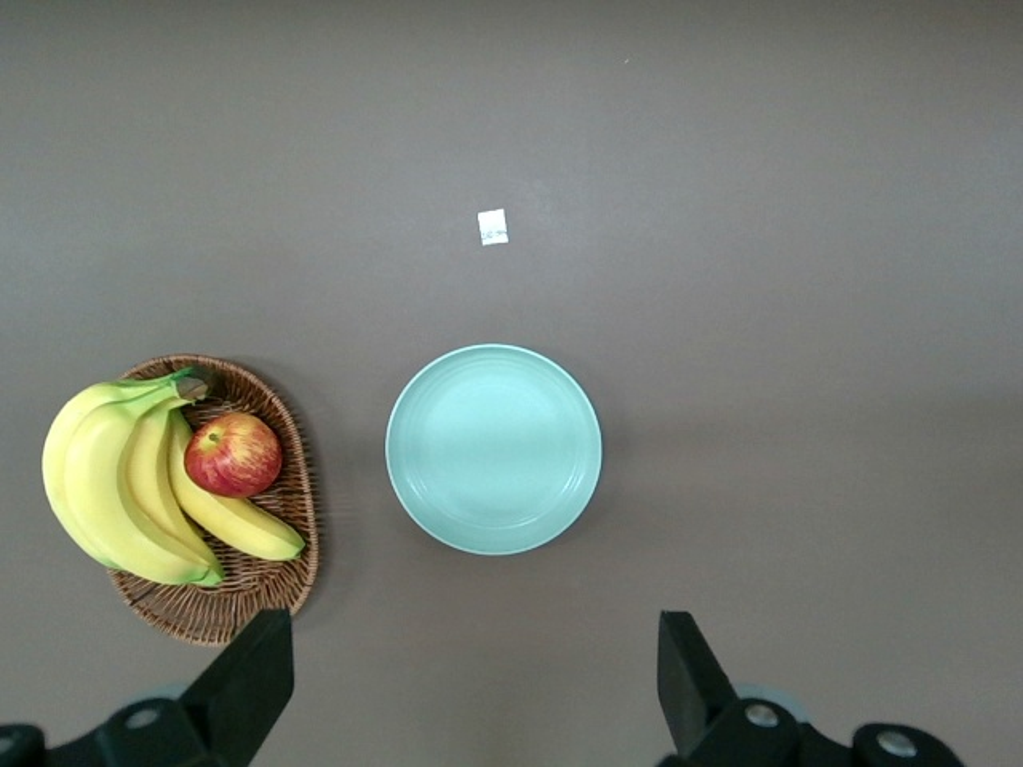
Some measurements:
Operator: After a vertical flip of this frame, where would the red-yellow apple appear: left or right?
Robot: left
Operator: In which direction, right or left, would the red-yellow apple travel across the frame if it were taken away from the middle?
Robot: left
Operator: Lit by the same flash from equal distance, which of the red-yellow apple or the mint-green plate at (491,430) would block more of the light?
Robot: the mint-green plate
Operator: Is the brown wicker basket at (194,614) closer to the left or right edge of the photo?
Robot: left
